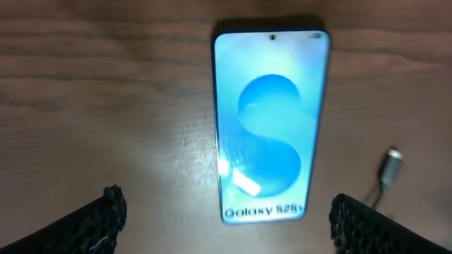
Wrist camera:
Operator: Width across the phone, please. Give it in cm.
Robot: 7.3 centimeters
